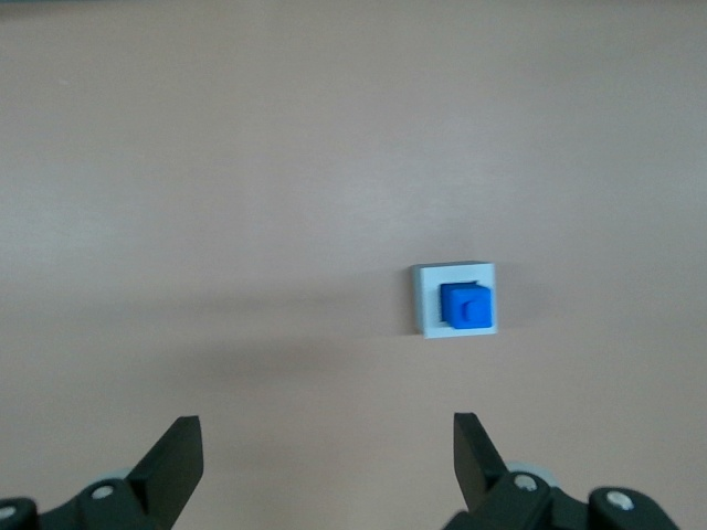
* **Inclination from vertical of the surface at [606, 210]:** 90°
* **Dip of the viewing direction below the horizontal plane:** 87°
